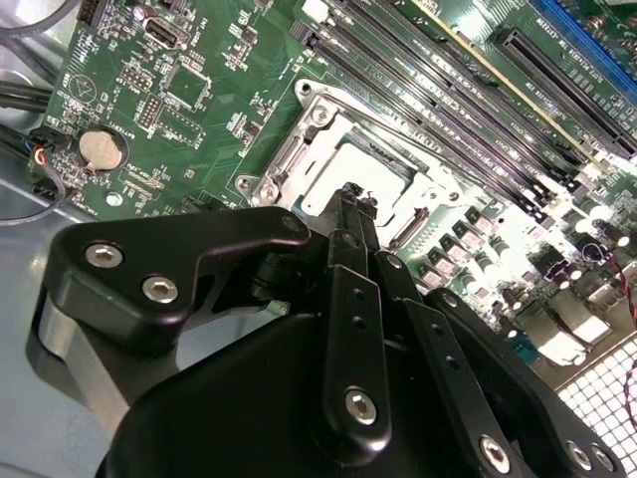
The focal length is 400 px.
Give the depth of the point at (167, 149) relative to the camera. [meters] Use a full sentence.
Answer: The depth at the point at (167, 149) is 0.195 m.
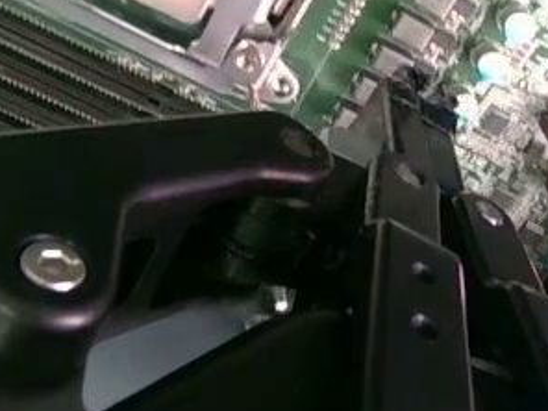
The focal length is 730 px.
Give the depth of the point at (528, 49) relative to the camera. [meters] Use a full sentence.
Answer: The depth at the point at (528, 49) is 0.193 m.
